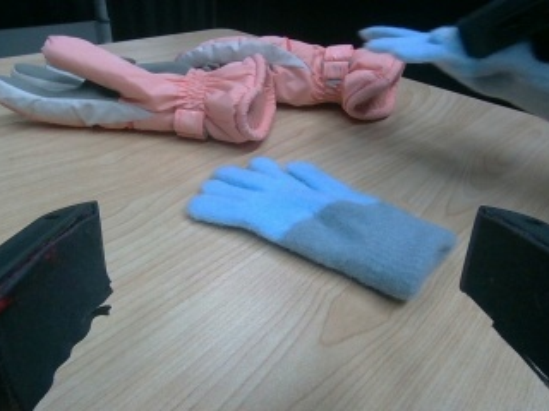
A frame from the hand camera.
The range from the camera to pixel <136, 384> is 13 centimetres.
From where the picture was taken, pixel <249, 177> is about 22 centimetres away.
The Euclidean distance from pixel <223, 293> to pixel <177, 64> measures 23 centimetres.
The z-distance from the camera to pixel <414, 165> is 28 centimetres.
Along the camera's viewing axis, pixel <114, 62> is 25 centimetres out.
Pixel <223, 293> lies at roughly 16 centimetres from the camera.
Relative to the camera, pixel <539, 148> sits at a depth of 32 centimetres.
